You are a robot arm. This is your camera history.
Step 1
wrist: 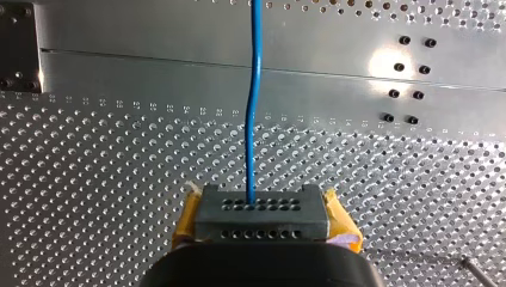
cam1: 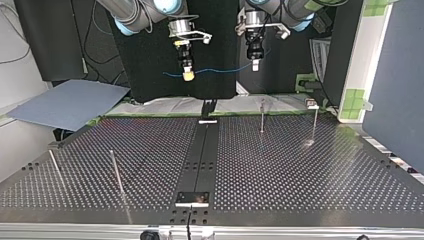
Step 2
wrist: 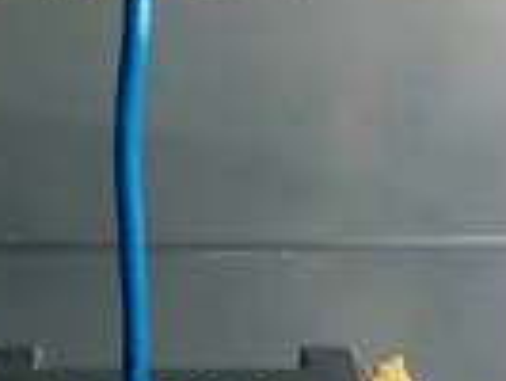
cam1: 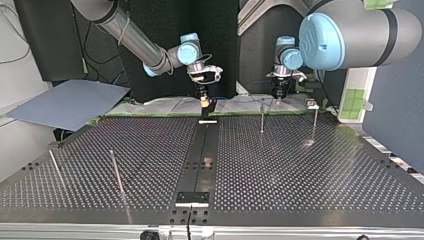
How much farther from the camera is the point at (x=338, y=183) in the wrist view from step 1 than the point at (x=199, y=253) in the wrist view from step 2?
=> 17.3 centimeters.
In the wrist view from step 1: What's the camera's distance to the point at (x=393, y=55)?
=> 41.8 centimeters.
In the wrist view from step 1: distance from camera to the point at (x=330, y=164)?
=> 45.9 centimeters.
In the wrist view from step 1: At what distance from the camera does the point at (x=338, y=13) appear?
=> 40.4 centimeters.
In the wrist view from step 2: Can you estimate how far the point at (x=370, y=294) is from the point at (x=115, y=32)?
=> 9.2 centimeters.
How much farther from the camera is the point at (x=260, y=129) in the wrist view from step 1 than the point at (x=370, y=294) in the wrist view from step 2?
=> 15.1 centimeters.
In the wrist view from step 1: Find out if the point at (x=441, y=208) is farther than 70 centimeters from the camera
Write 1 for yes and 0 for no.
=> 0
